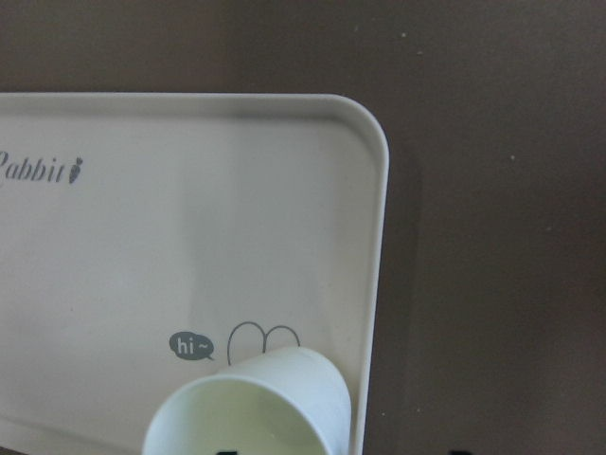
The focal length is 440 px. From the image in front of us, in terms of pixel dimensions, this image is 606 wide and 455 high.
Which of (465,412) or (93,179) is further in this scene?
(93,179)

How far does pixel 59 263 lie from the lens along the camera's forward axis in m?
0.277

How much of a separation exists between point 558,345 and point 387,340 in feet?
0.257

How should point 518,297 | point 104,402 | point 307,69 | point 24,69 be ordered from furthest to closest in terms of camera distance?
point 24,69
point 104,402
point 307,69
point 518,297

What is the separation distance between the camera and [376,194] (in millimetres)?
222

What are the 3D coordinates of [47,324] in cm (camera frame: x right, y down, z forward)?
(-16.4, 6.3, 27.9)

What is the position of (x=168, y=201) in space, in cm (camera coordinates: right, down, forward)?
(-8.0, -1.5, 25.8)

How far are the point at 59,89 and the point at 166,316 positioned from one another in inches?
6.40

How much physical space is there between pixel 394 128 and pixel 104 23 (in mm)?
194

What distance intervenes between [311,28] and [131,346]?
0.691 ft

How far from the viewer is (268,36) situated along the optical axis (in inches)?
9.63

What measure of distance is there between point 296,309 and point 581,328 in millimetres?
136

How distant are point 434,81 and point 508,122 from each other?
4.2 centimetres

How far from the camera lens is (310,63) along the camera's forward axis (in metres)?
0.238

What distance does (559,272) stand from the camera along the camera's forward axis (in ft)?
0.670

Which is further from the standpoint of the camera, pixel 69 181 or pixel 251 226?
pixel 69 181

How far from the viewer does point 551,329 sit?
0.205 meters

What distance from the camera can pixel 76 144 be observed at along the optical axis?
27.6 centimetres

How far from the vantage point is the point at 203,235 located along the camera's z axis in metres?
0.251

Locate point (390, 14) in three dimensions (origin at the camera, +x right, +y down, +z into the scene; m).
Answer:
(0.045, -0.110, 0.227)

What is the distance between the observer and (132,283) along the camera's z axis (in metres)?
0.263

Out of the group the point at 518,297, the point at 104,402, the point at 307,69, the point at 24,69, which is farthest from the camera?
the point at 24,69

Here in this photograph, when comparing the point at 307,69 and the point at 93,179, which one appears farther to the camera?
the point at 93,179
